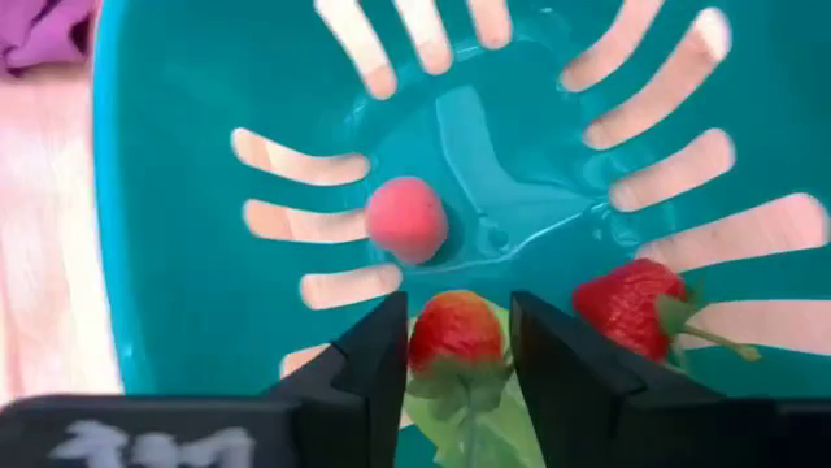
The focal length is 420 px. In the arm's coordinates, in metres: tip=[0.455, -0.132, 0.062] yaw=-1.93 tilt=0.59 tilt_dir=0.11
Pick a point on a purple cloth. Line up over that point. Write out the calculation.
Purple cloth: pixel (44, 25)
Going straight down, the gripper lands at: (457, 308)
Error right in the image ≈ -0.241 m
Error up in the image ≈ 0.156 m
Image right, in the arm's axes = (cos(yaw), sin(yaw)) = (cos(-1.93), sin(-1.93)) = (-0.352, -0.936)
Image up, in the arm's axes = (-sin(yaw), cos(yaw)) = (0.936, -0.352)
Move = error right * image right + error up * image up = -0.241 * (-0.352, -0.936) + 0.156 * (0.936, -0.352) = (0.231, 0.171) m
New position = tip + move = (0.455, -0.132) + (0.231, 0.171) = (0.686, 0.039) m
Distance to move = sqrt(0.231^2 + 0.171^2) = 0.287 m
Lined up to begin with (within 0.02 m)? 0.287 >= 0.02, so no
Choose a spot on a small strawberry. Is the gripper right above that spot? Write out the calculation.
Small strawberry: pixel (639, 304)
Going straight down, the gripper lands at: (457, 308)
Error right in the image ≈ 0.049 m
Error up in the image ≈ 0.001 m
Image right, in the arm's axes = (cos(yaw), sin(yaw)) = (cos(-1.93), sin(-1.93)) = (-0.352, -0.936)
Image up, in the arm's axes = (-sin(yaw), cos(yaw)) = (0.936, -0.352)
Move = error right * image right + error up * image up = 0.049 * (-0.352, -0.936) + 0.001 * (0.936, -0.352) = (-0.016, -0.046) m
New position = tip + move = (0.455, -0.132) + (-0.016, -0.046) = (0.439, -0.178) m
Distance to move = sqrt((-0.016)^2 + (-0.046)^2) = 0.049 m
Lined up (within 0.02 m)? 0.049 >= 0.02, so no
